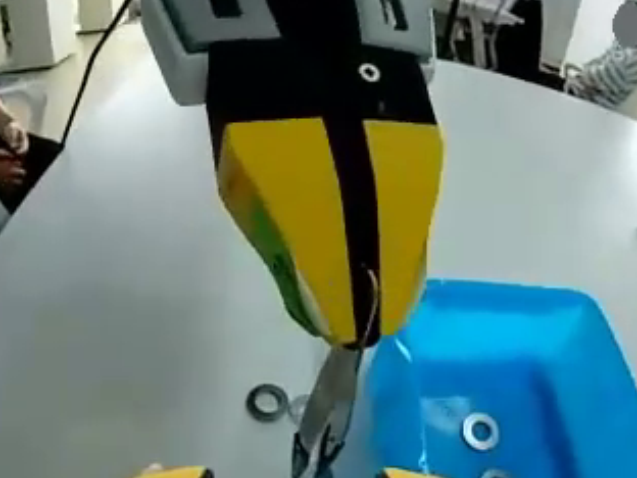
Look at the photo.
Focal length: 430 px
The real-world distance between the spot at (352, 323) and the spot at (139, 144) is approximately 0.333 meters.
Of the container at pixel (566, 368) and the spot at (615, 240), the one nearer the lens is the container at pixel (566, 368).
Of the spot at (466, 154) and the spot at (92, 250), nearest the camera position is the spot at (92, 250).
The spot at (405, 444) and the spot at (21, 254) are 0.254 meters apart.
Relative to the camera, the spot at (139, 144) sits at a depth of 0.356 meters.
A straight line from the spot at (466, 154) to the container at pixel (566, 368) would be 0.267 meters long.
The range from the camera to the spot at (21, 254) is 0.235 meters.
